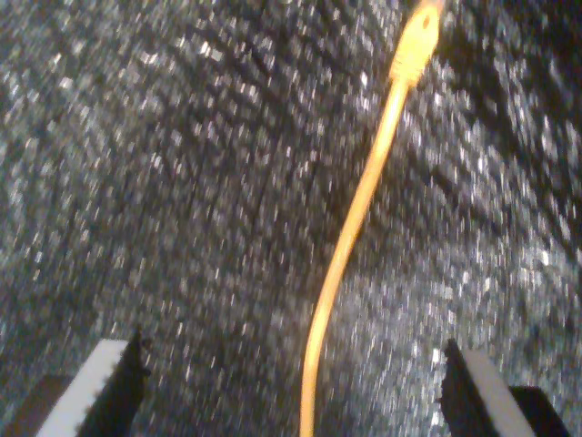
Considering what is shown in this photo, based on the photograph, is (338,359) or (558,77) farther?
(338,359)

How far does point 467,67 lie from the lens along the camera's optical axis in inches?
8.63

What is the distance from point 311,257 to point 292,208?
0.023m

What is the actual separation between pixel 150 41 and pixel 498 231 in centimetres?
16.1

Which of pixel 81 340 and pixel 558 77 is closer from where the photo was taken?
pixel 558 77

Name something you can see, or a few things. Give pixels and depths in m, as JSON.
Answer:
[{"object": "mat", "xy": [182, 182], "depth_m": 0.231}, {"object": "plug", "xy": [416, 41], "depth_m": 0.217}]

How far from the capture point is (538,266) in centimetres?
23.1

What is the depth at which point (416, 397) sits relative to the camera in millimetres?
243

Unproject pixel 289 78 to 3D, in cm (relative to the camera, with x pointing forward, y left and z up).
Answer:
(22.3, 0.3, 5.5)

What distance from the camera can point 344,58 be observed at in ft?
0.724

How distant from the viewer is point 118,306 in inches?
9.48

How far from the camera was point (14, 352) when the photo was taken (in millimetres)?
246

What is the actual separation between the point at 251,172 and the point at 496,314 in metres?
0.119

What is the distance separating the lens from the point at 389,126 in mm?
224

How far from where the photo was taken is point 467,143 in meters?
0.224

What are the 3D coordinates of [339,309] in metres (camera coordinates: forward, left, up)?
(0.238, -0.018, -0.040)

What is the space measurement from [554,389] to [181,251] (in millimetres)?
170
